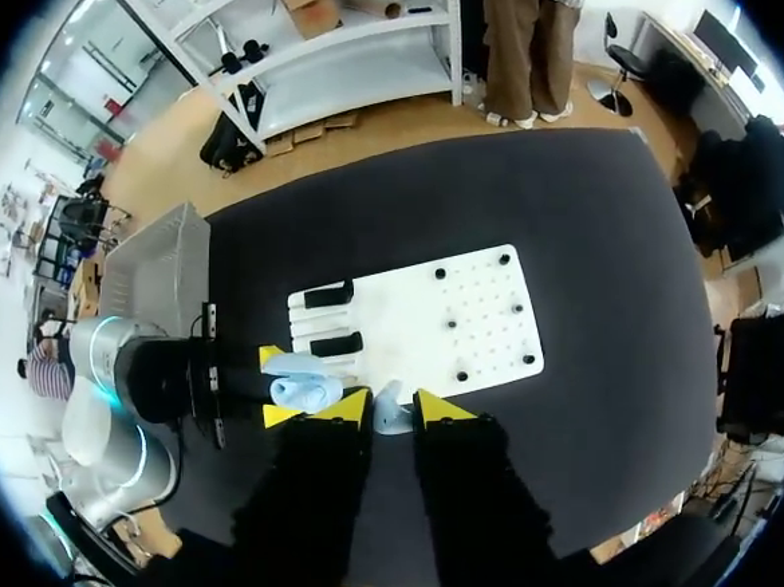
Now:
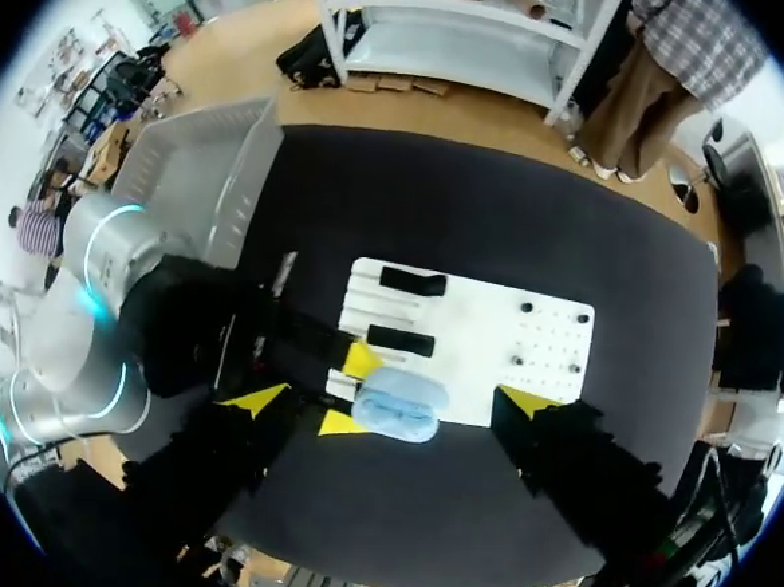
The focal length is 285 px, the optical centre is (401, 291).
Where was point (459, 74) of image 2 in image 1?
[359, 99]
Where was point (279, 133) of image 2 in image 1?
[206, 223]
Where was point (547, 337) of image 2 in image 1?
[474, 291]
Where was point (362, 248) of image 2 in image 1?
[293, 286]
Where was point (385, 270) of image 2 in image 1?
[306, 295]
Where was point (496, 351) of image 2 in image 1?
[430, 324]
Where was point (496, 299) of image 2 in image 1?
[408, 279]
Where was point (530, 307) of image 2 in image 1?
[443, 272]
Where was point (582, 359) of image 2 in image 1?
[522, 297]
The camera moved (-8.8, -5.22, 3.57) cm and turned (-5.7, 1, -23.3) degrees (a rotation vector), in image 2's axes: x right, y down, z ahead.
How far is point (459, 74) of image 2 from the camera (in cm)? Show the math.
Match in image 1: (359, 99)
Lens distortion: too large to triangulate
Depth ≈ 104.3 cm
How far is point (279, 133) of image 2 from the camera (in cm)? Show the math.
Match in image 1: (206, 223)
Lens distortion: too large to triangulate
Depth ≈ 33.5 cm
